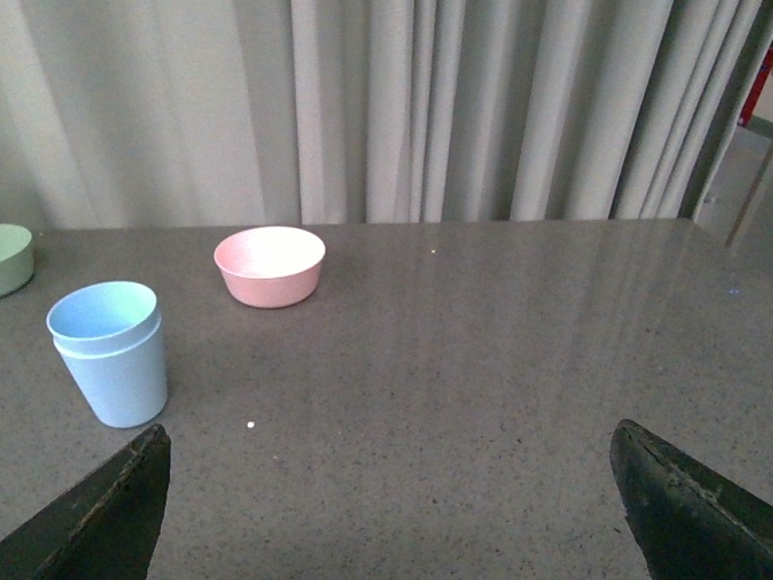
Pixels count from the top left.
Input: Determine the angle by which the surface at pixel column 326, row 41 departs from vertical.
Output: 1 deg
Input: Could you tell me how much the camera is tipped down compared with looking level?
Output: 30 deg
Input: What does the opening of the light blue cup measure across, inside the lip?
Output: 6.9 cm
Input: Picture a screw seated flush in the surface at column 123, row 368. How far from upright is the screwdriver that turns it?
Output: 83 deg
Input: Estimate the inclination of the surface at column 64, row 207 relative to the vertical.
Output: 5 deg
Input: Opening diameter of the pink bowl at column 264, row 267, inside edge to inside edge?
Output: 11.6 cm
